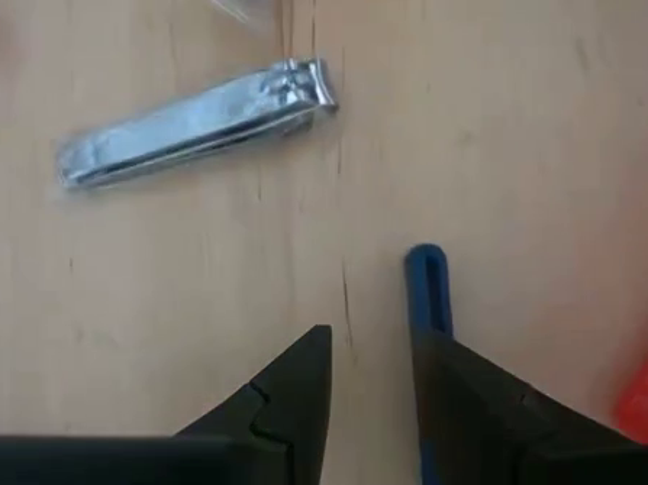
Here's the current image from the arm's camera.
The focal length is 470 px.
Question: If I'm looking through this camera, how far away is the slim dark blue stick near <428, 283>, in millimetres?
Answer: 126

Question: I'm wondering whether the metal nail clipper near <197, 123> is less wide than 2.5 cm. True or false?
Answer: True

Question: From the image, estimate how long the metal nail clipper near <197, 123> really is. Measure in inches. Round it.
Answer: 3

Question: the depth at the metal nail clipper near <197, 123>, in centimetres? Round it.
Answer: 12

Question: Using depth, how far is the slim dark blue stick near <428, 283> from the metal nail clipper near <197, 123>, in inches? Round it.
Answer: 3

